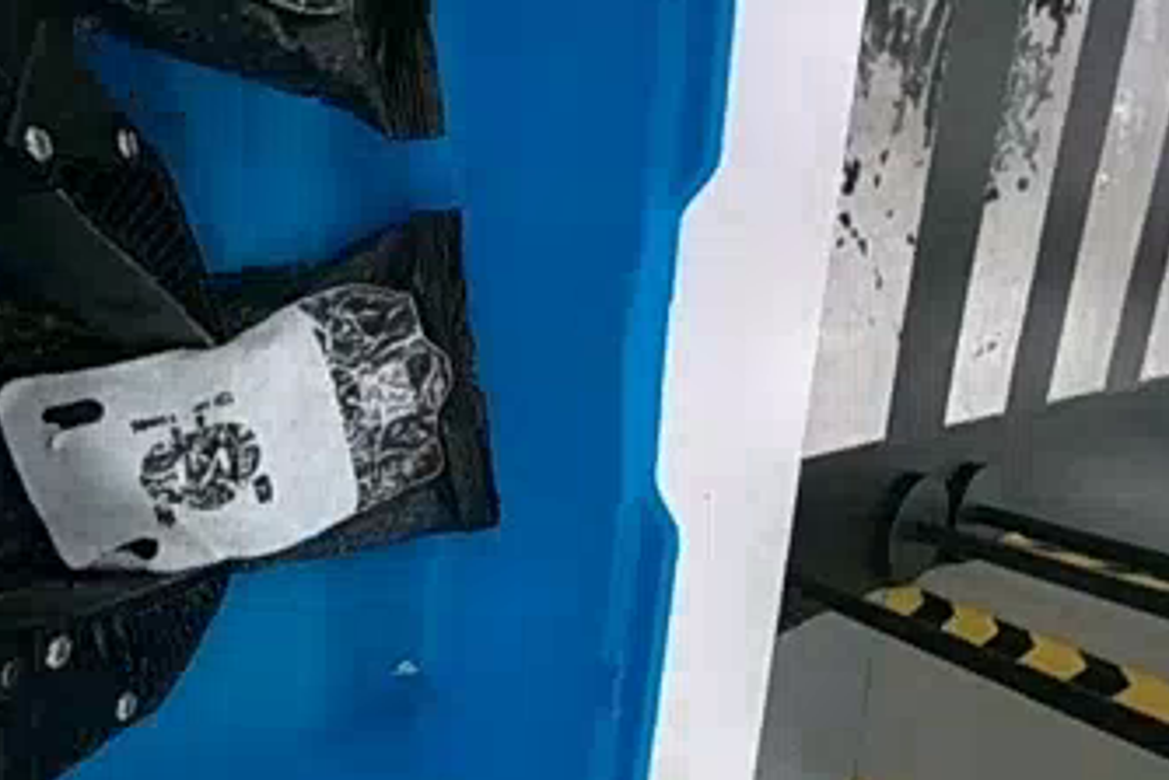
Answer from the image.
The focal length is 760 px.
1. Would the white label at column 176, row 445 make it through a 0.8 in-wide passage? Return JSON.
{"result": false}
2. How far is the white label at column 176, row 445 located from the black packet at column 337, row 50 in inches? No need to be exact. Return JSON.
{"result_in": 4}
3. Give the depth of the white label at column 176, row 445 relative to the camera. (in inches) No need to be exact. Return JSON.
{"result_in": 6}
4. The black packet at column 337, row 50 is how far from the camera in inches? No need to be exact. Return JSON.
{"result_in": 6}
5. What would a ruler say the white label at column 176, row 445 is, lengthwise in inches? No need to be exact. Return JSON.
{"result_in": 3}
